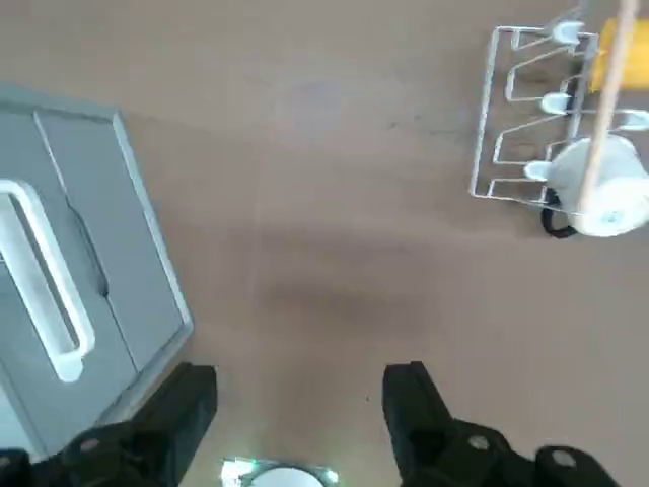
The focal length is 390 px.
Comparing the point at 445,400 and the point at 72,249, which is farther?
the point at 445,400

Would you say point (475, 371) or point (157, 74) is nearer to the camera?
point (157, 74)

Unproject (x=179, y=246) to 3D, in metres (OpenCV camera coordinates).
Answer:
(-0.228, -0.003, 0.604)

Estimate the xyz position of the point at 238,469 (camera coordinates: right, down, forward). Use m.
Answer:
(-0.159, 0.398, 0.699)

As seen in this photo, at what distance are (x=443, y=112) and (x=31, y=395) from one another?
22.30 inches

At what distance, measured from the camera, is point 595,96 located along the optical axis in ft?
1.762

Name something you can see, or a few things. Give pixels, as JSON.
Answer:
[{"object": "gray cabinet", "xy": [71, 264]}]

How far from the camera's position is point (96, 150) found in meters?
0.496

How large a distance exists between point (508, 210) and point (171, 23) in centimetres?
54.7

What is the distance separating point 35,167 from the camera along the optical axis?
1.275 feet

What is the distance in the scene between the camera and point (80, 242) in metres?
0.427

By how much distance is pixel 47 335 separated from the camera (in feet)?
1.136

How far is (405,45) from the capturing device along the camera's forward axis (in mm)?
533

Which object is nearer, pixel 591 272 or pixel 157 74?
pixel 157 74

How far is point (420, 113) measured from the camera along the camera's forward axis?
1.816 feet

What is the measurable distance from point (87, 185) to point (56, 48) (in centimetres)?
23.8

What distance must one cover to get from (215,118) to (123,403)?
38.5 centimetres

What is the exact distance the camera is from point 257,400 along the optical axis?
66.5 centimetres
